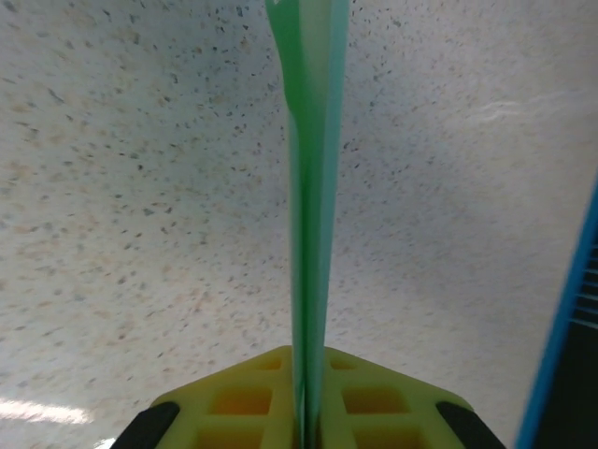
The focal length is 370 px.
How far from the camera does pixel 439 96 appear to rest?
28.5cm

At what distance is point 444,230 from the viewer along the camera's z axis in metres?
0.307

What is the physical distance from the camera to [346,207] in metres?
0.244

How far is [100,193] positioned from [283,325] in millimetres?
127

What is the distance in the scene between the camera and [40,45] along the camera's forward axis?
0.146m

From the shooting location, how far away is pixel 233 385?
2.76 inches

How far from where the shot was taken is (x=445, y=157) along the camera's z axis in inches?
11.70

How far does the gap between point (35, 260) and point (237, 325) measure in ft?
0.338

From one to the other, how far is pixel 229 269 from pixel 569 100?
438mm

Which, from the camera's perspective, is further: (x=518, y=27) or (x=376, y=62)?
(x=518, y=27)

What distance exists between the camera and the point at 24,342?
0.153 m

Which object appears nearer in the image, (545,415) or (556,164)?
(556,164)

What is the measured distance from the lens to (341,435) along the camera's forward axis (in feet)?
0.179

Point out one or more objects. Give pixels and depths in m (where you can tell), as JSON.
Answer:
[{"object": "paper plane", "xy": [308, 187]}, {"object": "desk", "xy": [141, 187], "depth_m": 0.172}]

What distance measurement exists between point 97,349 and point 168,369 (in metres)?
0.037

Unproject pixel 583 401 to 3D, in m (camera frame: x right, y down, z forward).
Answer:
(0.358, 0.219, 0.459)

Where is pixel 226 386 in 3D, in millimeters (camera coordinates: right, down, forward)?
(-14, 30, 70)

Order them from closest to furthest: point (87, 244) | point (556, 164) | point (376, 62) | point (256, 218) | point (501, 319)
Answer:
point (87, 244)
point (256, 218)
point (376, 62)
point (501, 319)
point (556, 164)
